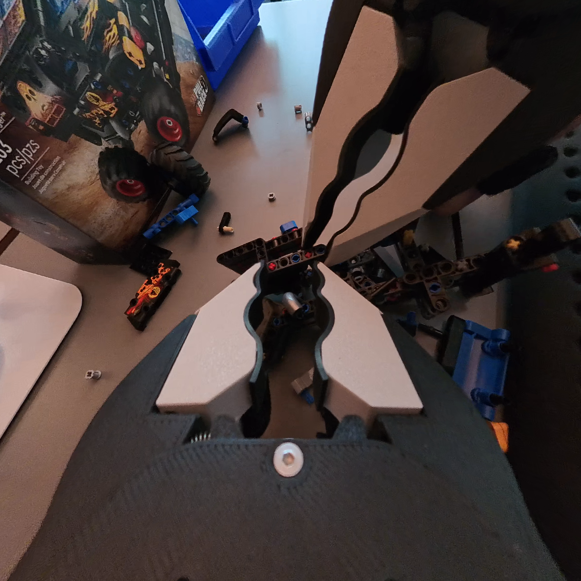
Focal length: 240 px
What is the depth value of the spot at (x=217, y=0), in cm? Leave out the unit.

39.5

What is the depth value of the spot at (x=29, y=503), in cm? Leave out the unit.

17.1

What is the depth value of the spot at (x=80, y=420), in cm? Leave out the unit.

18.9

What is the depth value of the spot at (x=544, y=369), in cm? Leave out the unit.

13.6

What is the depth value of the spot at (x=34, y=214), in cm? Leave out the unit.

17.8

